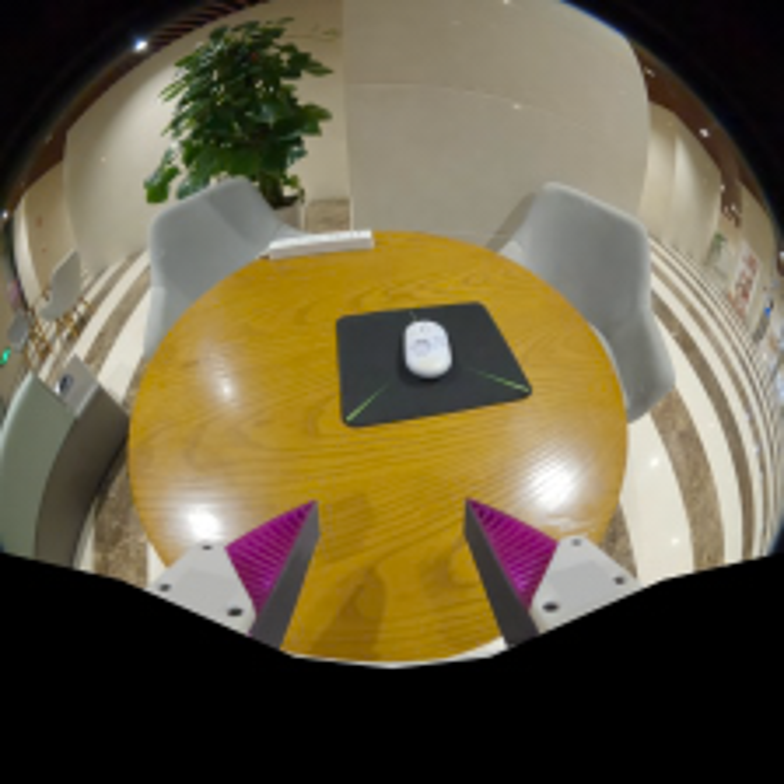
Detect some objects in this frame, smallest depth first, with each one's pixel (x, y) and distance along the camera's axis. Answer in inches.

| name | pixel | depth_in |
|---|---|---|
| white computer mouse | [428, 351] | 15.1 |
| black mouse pad | [376, 386] | 15.2 |
| white power strip | [334, 239] | 23.4 |
| gray chair | [589, 250] | 33.4 |
| gray chair | [225, 225] | 37.5 |

